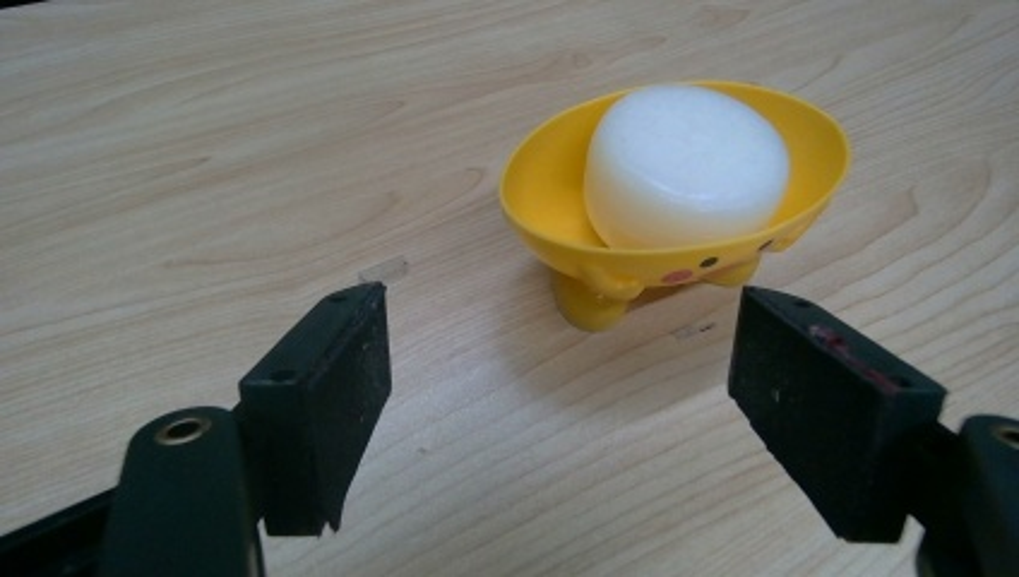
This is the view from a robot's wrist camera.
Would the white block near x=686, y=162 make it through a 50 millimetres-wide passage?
No

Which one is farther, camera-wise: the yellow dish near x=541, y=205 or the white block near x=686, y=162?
yellow dish

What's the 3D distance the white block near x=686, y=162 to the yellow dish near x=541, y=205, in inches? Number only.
2.0

